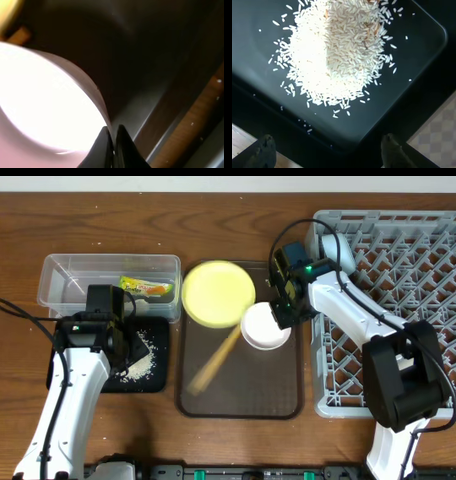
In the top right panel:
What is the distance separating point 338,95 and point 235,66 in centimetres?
10.5

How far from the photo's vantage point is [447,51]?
19.2cm

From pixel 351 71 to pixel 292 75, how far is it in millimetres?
57

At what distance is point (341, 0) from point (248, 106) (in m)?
0.131

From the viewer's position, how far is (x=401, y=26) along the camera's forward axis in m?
0.185

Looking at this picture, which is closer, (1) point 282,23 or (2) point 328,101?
(1) point 282,23

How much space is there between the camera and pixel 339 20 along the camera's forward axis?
0.174 metres

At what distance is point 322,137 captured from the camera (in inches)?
8.31

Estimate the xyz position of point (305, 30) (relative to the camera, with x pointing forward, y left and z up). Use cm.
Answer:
(17.5, 3.6, 4.9)

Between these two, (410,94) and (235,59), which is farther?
(410,94)

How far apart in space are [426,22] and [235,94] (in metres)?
0.194

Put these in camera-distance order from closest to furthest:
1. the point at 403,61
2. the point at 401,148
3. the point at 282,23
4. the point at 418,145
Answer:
the point at 401,148 < the point at 282,23 < the point at 403,61 < the point at 418,145

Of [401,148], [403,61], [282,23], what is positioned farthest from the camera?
[403,61]

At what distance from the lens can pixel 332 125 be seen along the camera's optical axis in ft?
0.683

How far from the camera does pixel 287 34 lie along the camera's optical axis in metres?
0.176

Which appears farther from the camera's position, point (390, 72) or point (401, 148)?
point (390, 72)

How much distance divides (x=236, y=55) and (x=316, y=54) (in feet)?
0.253

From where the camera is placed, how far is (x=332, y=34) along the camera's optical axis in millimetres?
177

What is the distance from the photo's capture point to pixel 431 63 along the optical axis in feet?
0.648

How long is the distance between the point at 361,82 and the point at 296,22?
3.33 inches

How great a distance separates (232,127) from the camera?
20.0 centimetres

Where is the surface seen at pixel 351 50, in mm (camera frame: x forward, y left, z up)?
(182, -6, 31)

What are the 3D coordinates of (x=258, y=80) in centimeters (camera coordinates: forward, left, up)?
(18.6, 8.5, 0.4)
